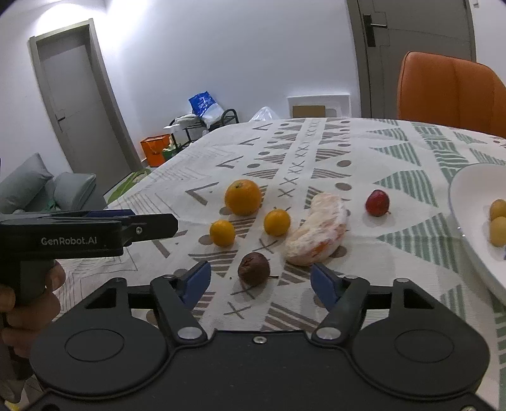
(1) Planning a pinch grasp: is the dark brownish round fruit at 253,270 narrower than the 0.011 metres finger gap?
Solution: No
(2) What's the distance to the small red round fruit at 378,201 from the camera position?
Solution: Approx. 0.198 metres
